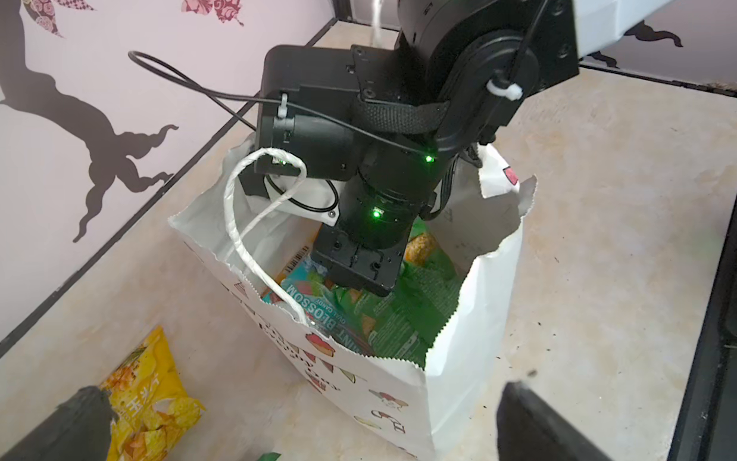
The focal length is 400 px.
**Estimate the camera's range to the spot at pixel (266, 45).**
80.1 cm

**Of the two, the spot at pixel (208, 61) and the spot at pixel (572, 175), which one is farther back?**
the spot at pixel (208, 61)

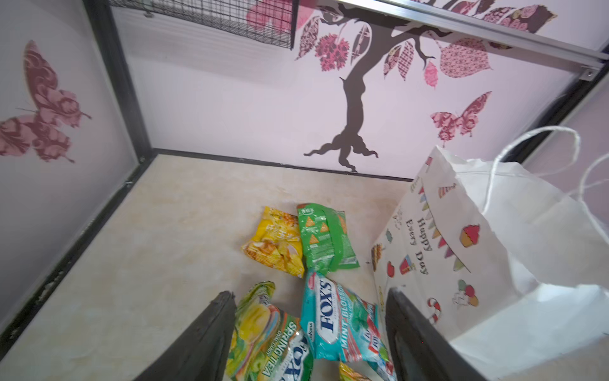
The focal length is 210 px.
**Estimate the camera's range to the spot at pixel (247, 211).**
50.5 cm

**Of the two, the spot at pixel (278, 91) and the spot at pixel (514, 175), which one is farther back?**
the spot at pixel (278, 91)

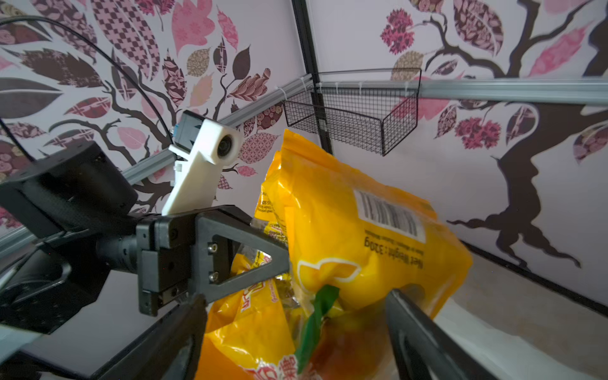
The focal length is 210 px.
**Estimate the camera's range to the spot at pixel (288, 282).**
15.8 cm

**Of the two, the spot at pixel (129, 154) and the spot at pixel (234, 141), which one is farther back?**
the spot at pixel (129, 154)

